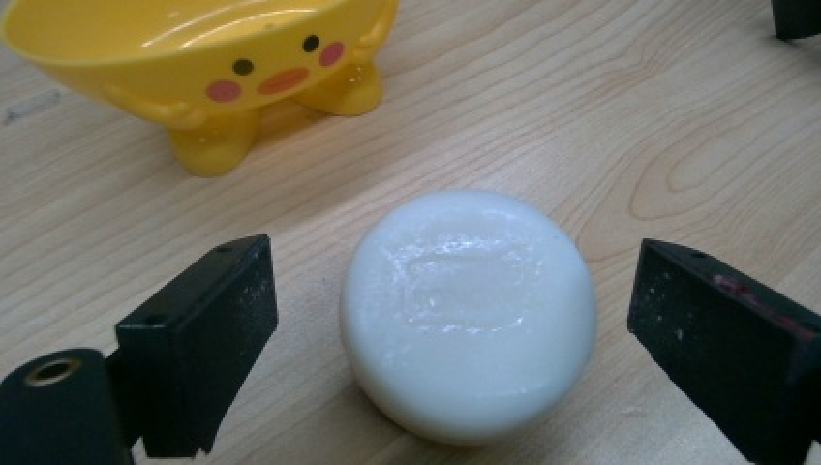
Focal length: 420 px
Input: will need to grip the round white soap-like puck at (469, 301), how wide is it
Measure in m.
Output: It's about 0.06 m across.
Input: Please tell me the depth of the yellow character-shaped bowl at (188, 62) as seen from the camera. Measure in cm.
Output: That's 11 cm.
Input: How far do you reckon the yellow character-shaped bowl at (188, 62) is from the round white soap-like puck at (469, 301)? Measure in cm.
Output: roughly 10 cm
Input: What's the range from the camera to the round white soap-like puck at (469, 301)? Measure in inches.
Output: Looks like 4 in.
